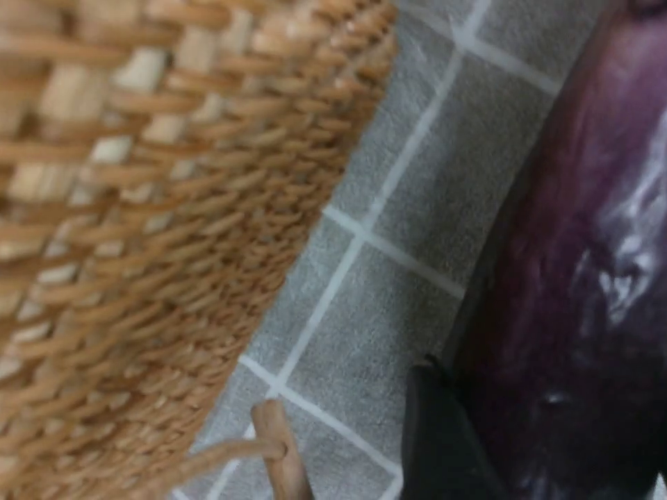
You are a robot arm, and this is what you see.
Of the grey checked cloth at (392, 228) and pixel (598, 151), which has the smaller depth?
Pixel (598, 151) is in front.

I need to know if pixel (608, 418) is closer than 20cm to the camera.
yes

Report the depth value at pixel (533, 62).
It's about 12.7cm away.

Where along the depth axis is pixel (338, 369), counting from the camera?
14.9cm.

How far is pixel (640, 278) from where the picture was taken?
I'd estimate 9.5cm.

